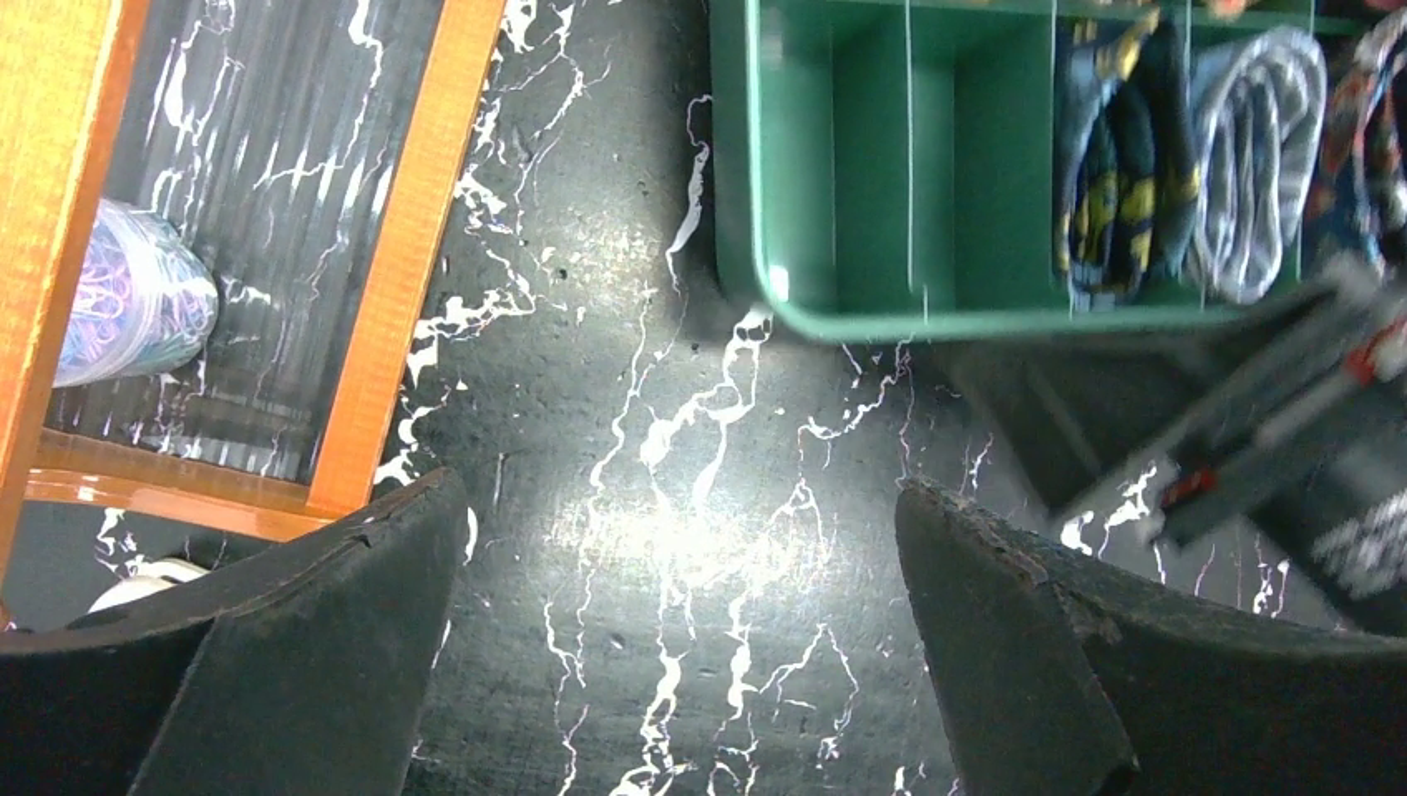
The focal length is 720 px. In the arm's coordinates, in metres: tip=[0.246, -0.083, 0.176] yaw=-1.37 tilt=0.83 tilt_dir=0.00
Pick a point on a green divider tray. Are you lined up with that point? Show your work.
Green divider tray: at (886, 103)
Going straight down, the gripper lands at: (600, 420)
Offset right in the picture ≈ 0.106 m
Offset up in the picture ≈ 0.126 m
Picture right, in the arm's axes = (cos(yaw), sin(yaw)) = (cos(-1.37), sin(-1.37)) = (0.199, -0.980)
Picture up, in the arm's axes = (-sin(yaw), cos(yaw)) = (0.980, 0.199)
Move = offset right × picture right + offset up × picture up = 0.106 × (0.199, -0.980) + 0.126 × (0.980, 0.199) = (0.145, -0.079) m
New position = tip + move = (0.246, -0.083) + (0.145, -0.079) = (0.391, -0.162) m
Distance to move = √(0.145² + (-0.079)²) = 0.165 m
Lined up (within 0.02 m)? 0.165 ≥ 0.02, so no
